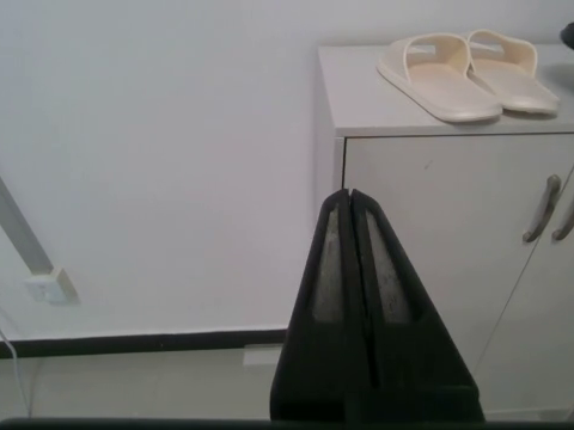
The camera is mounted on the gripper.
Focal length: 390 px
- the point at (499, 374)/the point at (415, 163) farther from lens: The point at (499, 374)
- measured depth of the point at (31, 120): 23.5in
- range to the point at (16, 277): 30.9in
